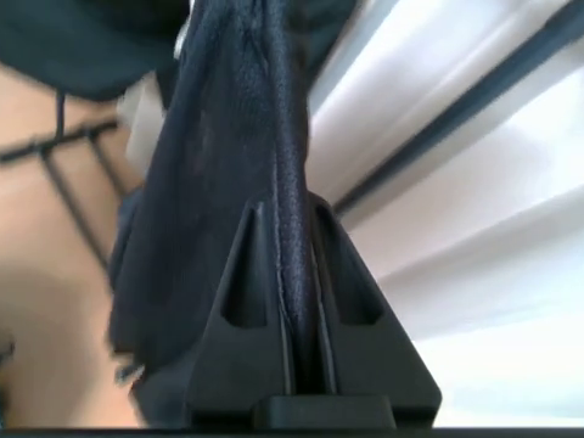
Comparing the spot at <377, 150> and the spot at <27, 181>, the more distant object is the spot at <27, 181>.
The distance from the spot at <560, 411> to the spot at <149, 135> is 1103 millimeters.
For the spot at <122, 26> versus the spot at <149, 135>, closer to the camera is the spot at <122, 26>.
